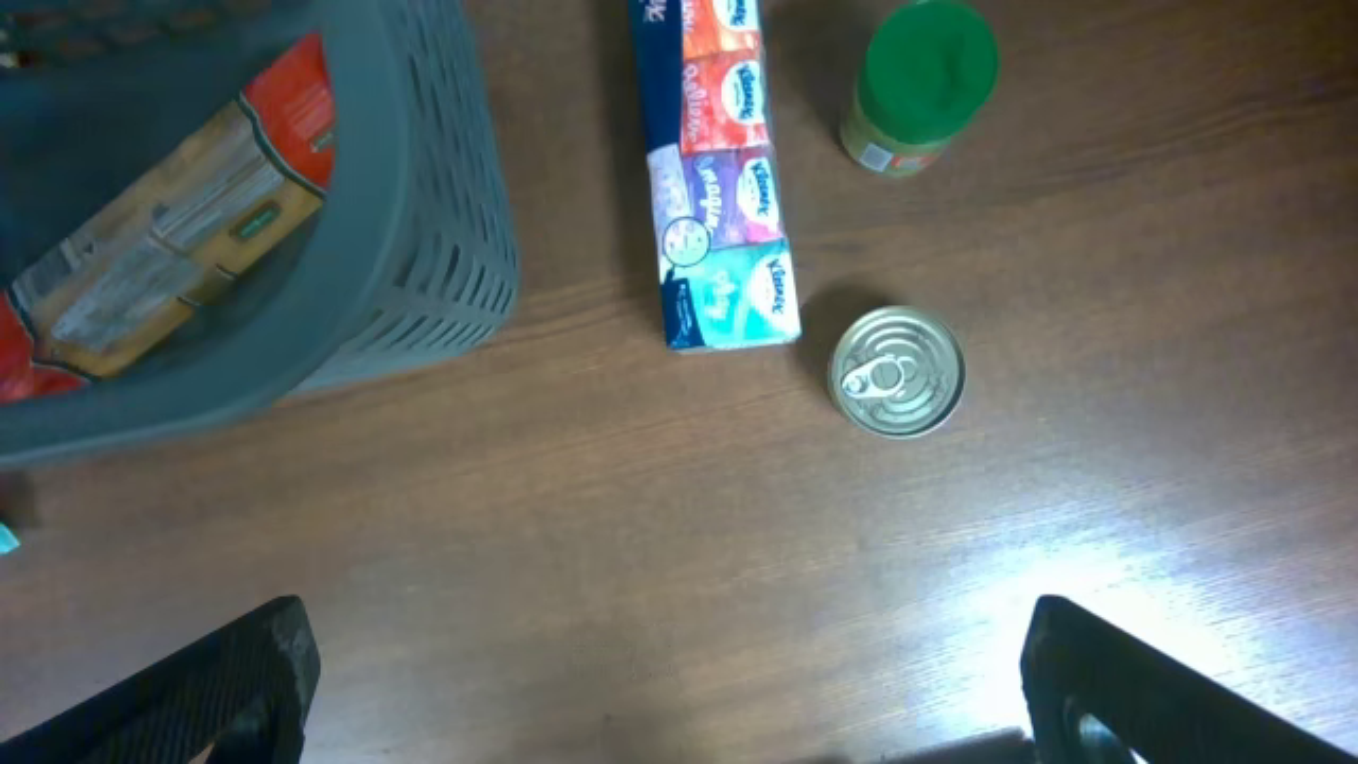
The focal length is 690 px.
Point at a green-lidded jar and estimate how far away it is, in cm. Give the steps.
Location: (930, 66)
Edges: (866, 61), (972, 115)
Size in the image = √((972 - 866)² + (115 - 61)²) = 119 px
Real size ≈ 6.0 cm
Distance from the camera = focal length × real size / size in the image = 690 × 6.0 / 119 = 34.8 cm
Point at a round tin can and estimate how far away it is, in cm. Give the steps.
Location: (898, 370)
Edges: (838, 343), (958, 402)
Size in the image = √((958 - 838)² + (402 - 343)²) = 134 px
Real size ≈ 7.5 cm
Distance from the camera = focal length × real size / size in the image = 690 × 7.5 / 134 = 38.6 cm
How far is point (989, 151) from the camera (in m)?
0.42
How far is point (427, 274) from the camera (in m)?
0.24
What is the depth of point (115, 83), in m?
0.43
